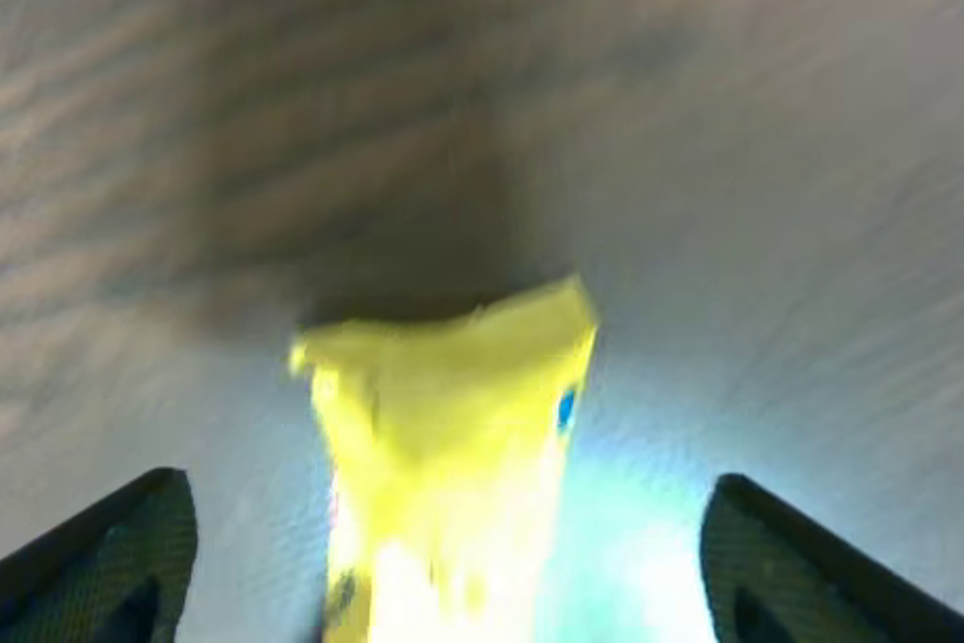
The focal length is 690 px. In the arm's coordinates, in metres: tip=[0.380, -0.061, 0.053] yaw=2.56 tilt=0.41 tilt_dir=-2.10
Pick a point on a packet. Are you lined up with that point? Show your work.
Packet: pixel (450, 421)
Where the gripper would land: (444, 427)
Gap right in the image ≈ 0.001 m
Gap up in the image ≈ 0.002 m
Image right, in the arm's axes = (cos(yaw), sin(yaw)) = (cos(2.56), sin(2.56)) = (-0.836, 0.549)
Image up, in the arm's axes = (-sin(yaw), cos(yaw)) = (-0.549, -0.836)
Move = gap right × image right + gap up × image up = 0.001 × (-0.836, 0.549) + 0.002 × (-0.549, -0.836) = (-0.002, -0.001) m
New position = tip + move = (0.380, -0.061) + (-0.002, -0.001) = (0.378, -0.062) m
Length of the move = √((-0.002)² + (-0.001)²) = 0.002 m
Lined up (within 0.02 m)? 0.002 < 0.02, so yes
